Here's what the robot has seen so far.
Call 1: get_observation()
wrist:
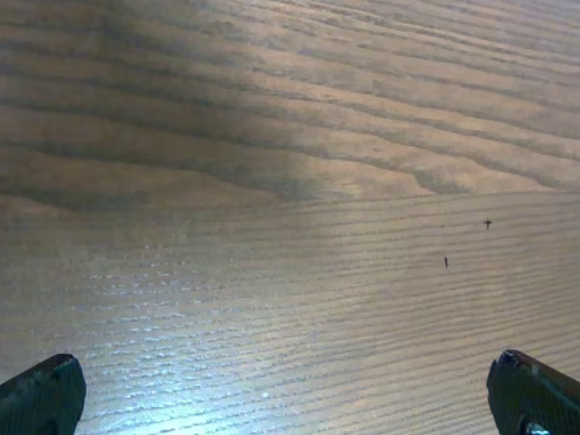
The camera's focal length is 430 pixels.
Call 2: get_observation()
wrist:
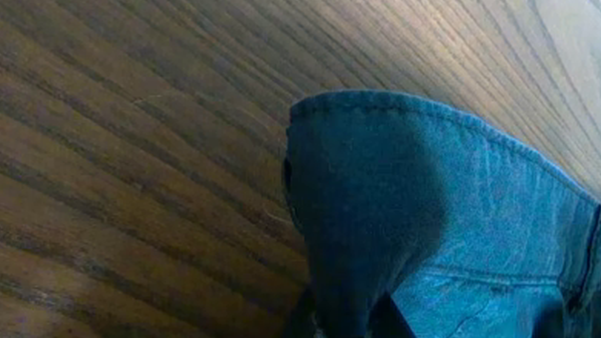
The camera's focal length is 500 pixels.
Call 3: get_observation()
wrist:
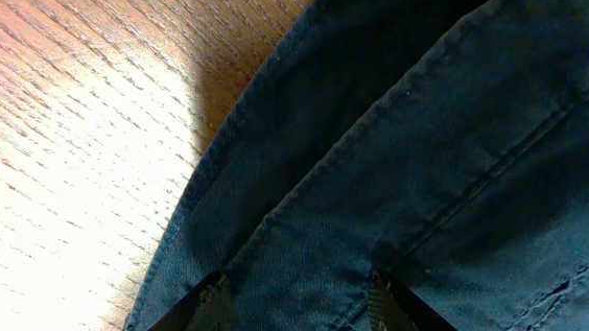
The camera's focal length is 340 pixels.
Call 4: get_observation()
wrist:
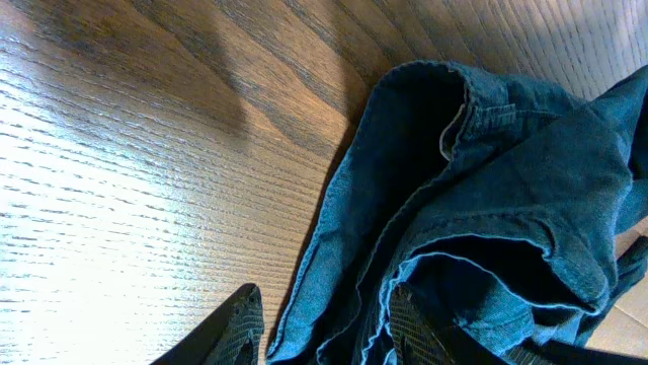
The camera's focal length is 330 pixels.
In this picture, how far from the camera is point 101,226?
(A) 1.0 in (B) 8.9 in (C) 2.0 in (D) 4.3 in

D

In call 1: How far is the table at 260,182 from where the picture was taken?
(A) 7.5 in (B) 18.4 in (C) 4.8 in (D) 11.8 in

A

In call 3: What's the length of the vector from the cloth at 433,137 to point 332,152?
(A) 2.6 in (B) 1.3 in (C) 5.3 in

B

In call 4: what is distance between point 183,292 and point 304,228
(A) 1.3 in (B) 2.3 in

B

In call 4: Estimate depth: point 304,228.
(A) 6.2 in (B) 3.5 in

A

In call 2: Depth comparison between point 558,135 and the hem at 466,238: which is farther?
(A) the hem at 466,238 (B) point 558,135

B

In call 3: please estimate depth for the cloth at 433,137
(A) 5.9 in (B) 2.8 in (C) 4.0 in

C

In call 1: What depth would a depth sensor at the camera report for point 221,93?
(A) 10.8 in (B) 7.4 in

B

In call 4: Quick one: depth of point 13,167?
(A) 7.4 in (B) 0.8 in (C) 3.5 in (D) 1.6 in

C

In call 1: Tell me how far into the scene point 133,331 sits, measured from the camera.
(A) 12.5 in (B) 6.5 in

B

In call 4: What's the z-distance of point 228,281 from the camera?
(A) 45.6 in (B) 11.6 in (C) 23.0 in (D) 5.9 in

D

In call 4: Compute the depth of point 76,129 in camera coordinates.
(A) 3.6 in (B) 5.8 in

A

